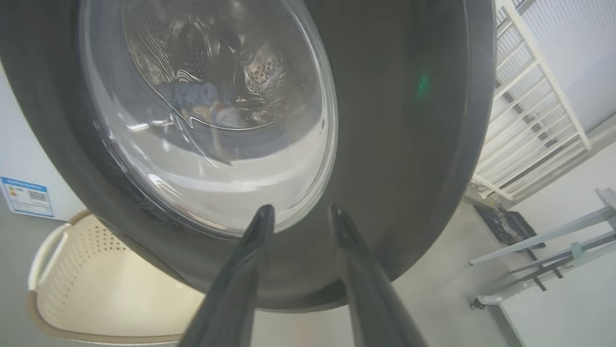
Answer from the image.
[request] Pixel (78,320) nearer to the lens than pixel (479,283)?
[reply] Yes
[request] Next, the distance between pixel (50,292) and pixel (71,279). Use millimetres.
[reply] 72
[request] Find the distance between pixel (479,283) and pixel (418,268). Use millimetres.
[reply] 470
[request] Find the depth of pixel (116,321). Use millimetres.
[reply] 417
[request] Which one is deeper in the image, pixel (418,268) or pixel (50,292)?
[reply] pixel (418,268)
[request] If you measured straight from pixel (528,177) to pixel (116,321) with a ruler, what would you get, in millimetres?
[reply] 2545
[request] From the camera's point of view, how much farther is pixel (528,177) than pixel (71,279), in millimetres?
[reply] 1420
